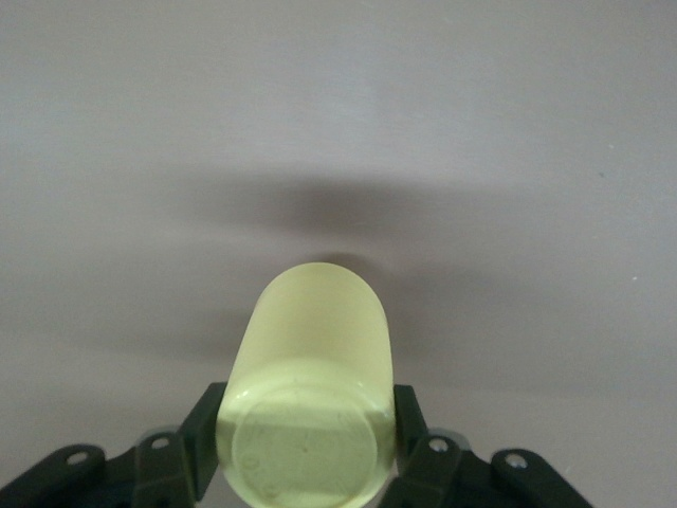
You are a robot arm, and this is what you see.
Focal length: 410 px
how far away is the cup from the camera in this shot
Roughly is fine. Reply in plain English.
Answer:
About 119 mm.
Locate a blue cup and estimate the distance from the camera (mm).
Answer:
I can't answer that: there isn't a blue cup in the photo.
